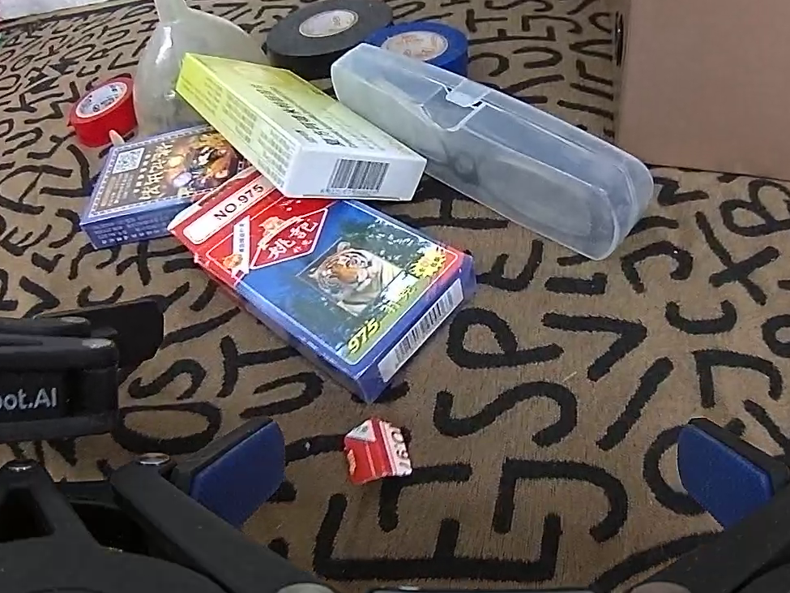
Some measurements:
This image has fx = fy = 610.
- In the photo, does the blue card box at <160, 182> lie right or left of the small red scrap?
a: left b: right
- a
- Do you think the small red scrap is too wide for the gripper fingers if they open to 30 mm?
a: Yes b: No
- b
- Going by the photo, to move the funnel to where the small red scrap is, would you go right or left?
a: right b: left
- a
